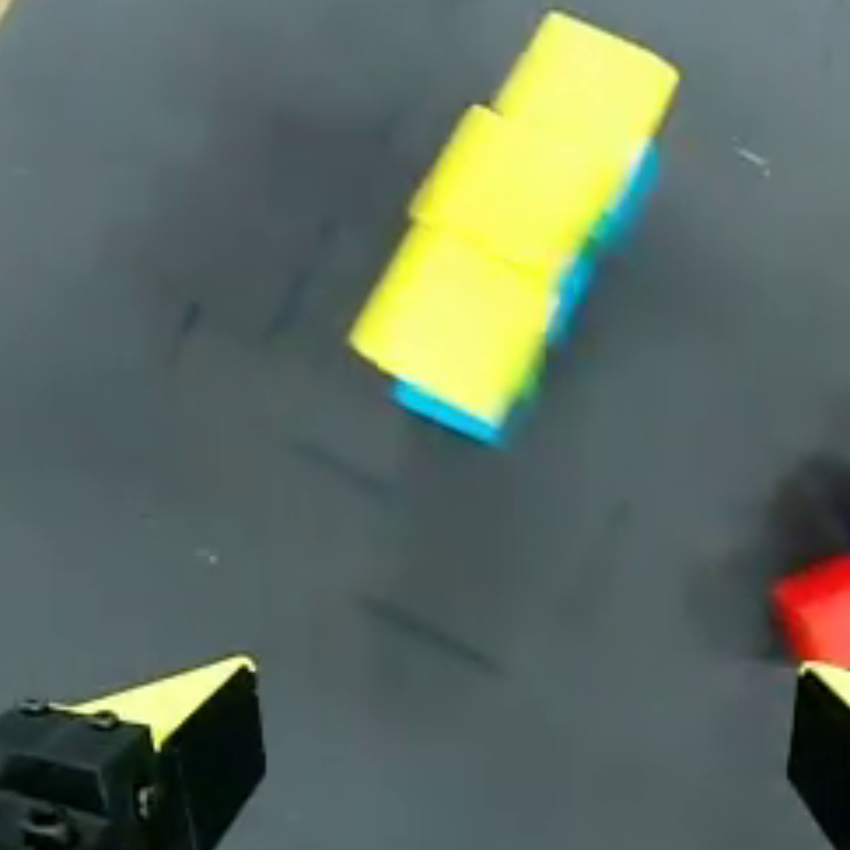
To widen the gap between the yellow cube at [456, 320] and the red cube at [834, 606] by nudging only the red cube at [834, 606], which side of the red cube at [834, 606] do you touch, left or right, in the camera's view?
Left.
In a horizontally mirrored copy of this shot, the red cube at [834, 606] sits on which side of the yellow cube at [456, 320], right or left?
Left.
